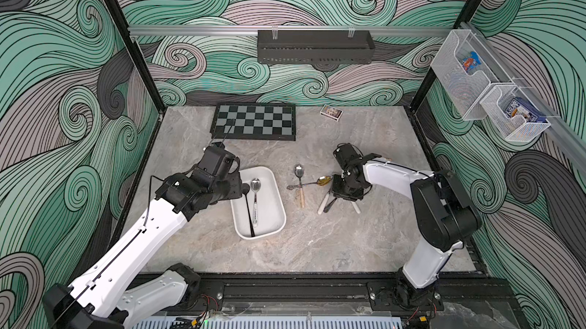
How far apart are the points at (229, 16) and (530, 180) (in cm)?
103.6
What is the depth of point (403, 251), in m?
0.832
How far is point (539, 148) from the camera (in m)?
0.686
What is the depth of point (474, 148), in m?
0.911
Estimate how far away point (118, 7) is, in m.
0.906
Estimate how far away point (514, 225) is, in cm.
76.0
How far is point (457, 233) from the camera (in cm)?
48.2
